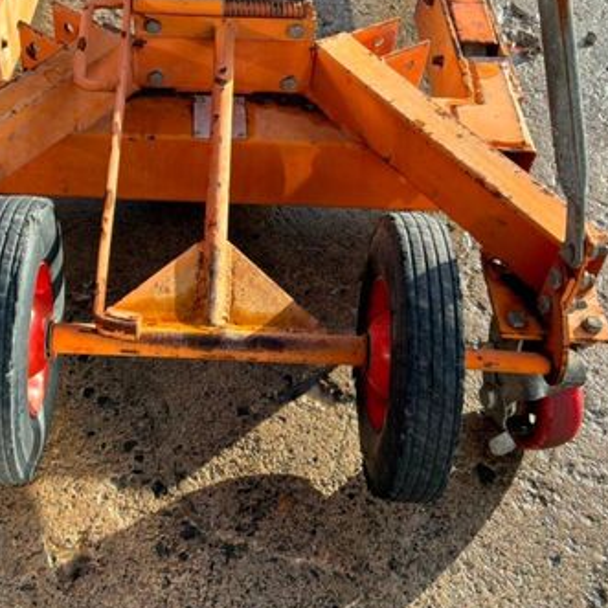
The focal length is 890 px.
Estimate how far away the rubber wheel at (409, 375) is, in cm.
84.6
